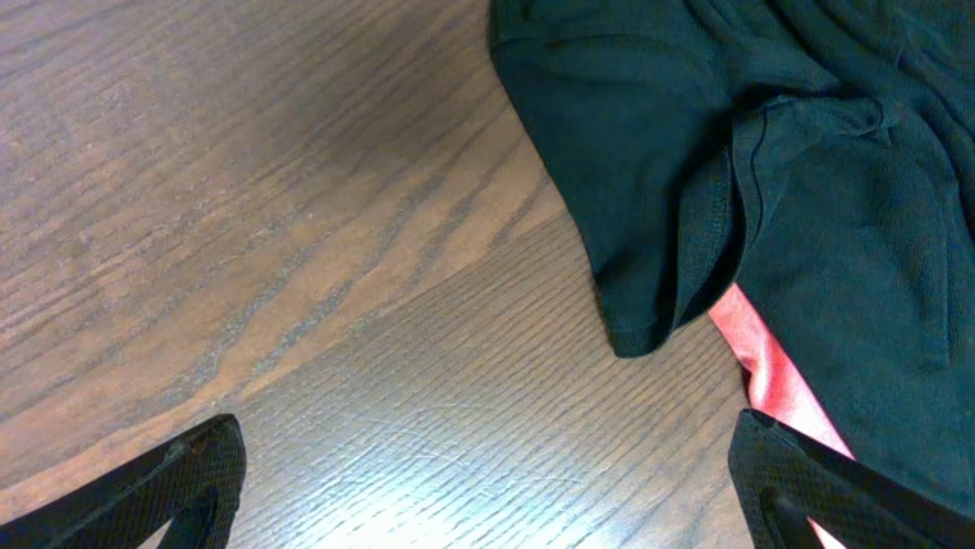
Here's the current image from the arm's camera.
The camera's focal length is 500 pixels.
Along the gripper's pointing direction, the black garment at pixel x=750, y=127 lies ahead of the fingertips by 17.2 cm.
The left/right displacement of the black garment at pixel x=750, y=127 relative to the tool tip is 12.7 cm right.
In image space, the end effector points at the black garment at pixel x=750, y=127 after moving up.
